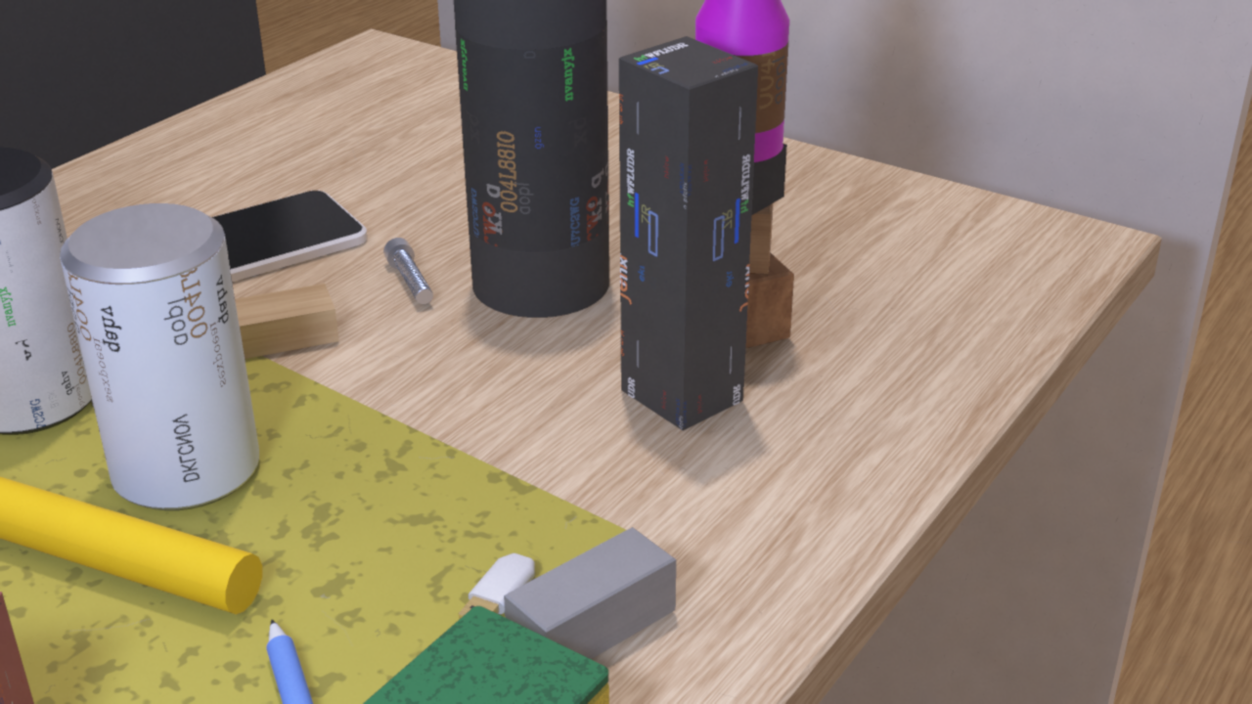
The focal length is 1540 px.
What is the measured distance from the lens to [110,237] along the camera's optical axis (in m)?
0.638

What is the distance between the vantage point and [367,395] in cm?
75.9

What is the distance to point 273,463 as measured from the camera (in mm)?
710

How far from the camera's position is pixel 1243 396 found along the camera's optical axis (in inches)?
87.15

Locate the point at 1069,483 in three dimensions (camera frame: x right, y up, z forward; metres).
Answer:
(0.322, -0.096, 1.122)

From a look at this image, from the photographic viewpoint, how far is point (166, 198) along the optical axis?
37.07 inches

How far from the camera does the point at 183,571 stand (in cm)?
61.5

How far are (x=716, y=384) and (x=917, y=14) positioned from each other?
1.328ft

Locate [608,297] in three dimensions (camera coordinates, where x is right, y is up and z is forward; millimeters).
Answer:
(-9, 29, 838)

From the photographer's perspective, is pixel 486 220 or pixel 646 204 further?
pixel 486 220

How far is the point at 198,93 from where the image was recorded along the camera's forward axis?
1242mm

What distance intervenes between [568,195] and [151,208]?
216mm

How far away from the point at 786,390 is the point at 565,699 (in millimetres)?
269

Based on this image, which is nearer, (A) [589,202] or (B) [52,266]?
(B) [52,266]

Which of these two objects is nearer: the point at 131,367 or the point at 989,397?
the point at 131,367

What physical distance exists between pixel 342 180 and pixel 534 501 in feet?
1.160

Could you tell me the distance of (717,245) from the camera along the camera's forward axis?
69.1 cm
